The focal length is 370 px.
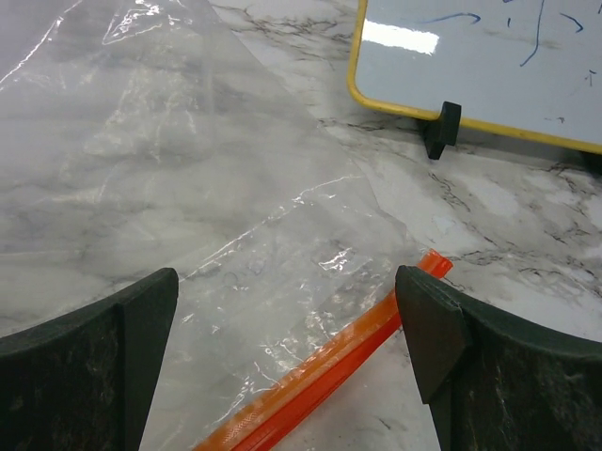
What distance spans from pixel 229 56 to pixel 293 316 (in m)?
0.245

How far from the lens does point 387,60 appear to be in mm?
275

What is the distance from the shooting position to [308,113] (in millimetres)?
300

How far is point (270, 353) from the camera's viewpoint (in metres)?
0.189

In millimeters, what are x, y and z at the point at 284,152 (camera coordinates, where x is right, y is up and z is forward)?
(-13, 54, 271)

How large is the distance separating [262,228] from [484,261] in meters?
0.146

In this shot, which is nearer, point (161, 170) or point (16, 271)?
point (16, 271)

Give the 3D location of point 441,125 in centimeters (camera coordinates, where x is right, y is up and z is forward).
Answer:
(9.9, 7.2, 26.3)

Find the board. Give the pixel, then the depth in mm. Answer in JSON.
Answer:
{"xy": [489, 56], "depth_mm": 280}

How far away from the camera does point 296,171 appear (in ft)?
0.860

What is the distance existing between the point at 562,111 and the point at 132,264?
325mm

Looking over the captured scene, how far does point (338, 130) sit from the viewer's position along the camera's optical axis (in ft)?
0.962

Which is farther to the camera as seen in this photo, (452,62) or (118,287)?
(452,62)

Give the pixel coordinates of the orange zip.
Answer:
[319,377]

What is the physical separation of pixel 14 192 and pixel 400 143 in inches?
10.49

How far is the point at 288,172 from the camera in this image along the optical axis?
10.26 inches

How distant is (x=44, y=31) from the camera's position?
0.313 m

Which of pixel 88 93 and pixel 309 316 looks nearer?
pixel 309 316

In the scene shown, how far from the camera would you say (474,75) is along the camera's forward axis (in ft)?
0.913
